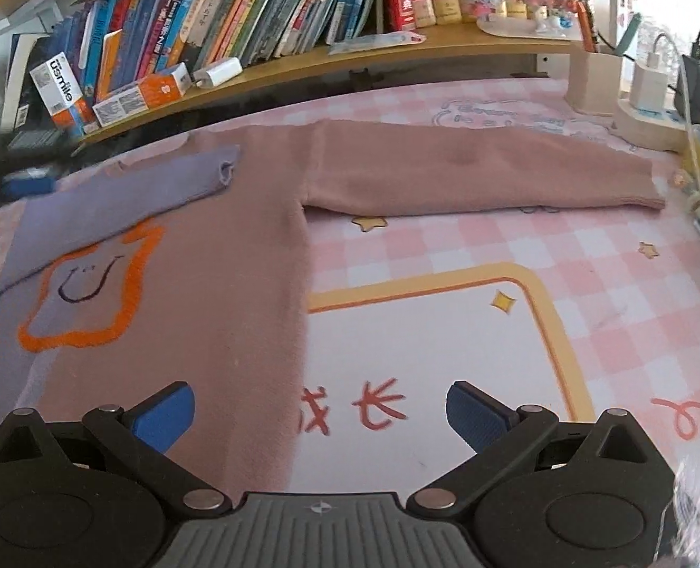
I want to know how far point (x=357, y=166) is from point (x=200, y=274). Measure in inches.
Estimated: 5.9 inches.

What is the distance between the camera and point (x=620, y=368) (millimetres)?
I'd estimate 167 millimetres.

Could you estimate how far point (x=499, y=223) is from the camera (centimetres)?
24.9 centimetres.

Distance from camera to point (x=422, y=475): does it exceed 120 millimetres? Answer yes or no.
yes

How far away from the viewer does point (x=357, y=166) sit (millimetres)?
About 310 millimetres.

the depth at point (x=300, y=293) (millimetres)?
226 millimetres, roughly.

